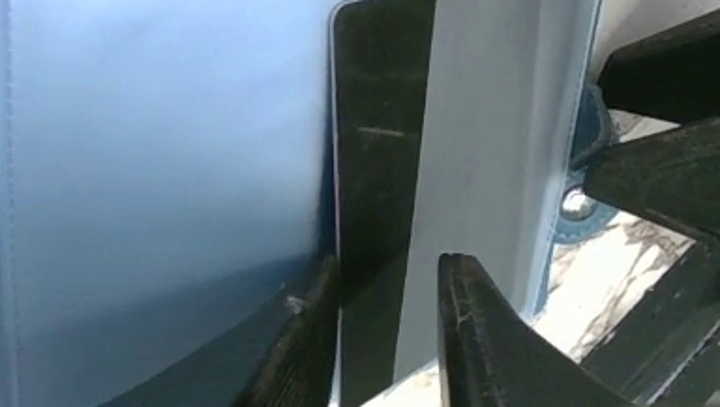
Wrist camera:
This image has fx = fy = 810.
Let me check the distance from the credit cards at 469,141 to the spot at 70,280. [centimeters]
Answer:
That's roughly 8.2 cm.
What is the depth value of the credit cards at 469,141? [centimeters]
Answer:
16.4 cm, roughly.
Camera distance of the spot at 289,314? [centimeters]
Answer:
Somewhere near 11.2 cm.
Is the distance from the camera to the spot at 21,29 greater than the distance to the spot at 473,120?
Answer:
no
Taking depth into account, what's the distance between the spot at 53,175 and the spot at 21,29? [centimeters]
Answer:
Looks like 2.0 cm.
Tell me the distance between the camera and the spot at 443,192. [centimeters]
Answer:
That's 16.4 cm.
